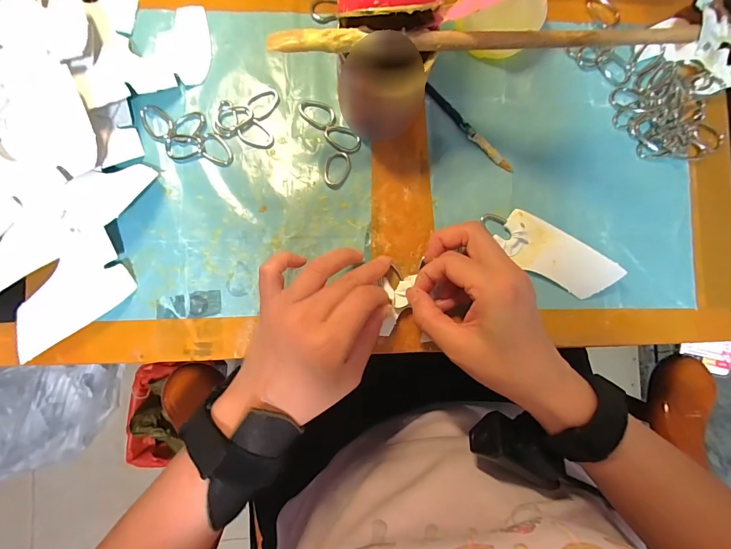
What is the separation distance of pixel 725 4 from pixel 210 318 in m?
0.516

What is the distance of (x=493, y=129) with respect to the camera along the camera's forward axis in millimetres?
295

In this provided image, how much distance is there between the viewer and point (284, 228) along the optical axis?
280 millimetres

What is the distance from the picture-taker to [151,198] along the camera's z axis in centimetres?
27.2

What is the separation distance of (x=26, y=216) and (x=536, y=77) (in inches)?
15.70

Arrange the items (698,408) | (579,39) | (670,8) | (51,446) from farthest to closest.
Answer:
(51,446)
(698,408)
(670,8)
(579,39)

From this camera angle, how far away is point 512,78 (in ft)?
0.981

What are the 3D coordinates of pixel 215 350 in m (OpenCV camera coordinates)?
(-0.116, 0.059, 0.274)

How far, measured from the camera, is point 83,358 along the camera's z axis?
10.42 inches

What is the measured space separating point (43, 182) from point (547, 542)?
0.368 m

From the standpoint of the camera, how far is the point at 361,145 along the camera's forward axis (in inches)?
11.31

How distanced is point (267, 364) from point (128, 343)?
0.125 m

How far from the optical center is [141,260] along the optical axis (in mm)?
273

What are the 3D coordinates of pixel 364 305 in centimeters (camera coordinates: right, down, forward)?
(-0.1, 2.0, 23.2)

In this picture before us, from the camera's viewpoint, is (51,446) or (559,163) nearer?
(559,163)

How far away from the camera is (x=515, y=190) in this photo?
29.7cm

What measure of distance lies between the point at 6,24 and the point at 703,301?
22.06 inches

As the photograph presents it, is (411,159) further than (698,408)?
No

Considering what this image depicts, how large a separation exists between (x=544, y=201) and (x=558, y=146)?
1.94 inches

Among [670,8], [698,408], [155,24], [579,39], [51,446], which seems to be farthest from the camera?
[51,446]

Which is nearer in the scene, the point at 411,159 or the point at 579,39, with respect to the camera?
the point at 579,39

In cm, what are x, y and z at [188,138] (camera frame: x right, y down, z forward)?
(-13.8, -10.6, 27.6)

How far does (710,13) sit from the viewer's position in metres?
0.307
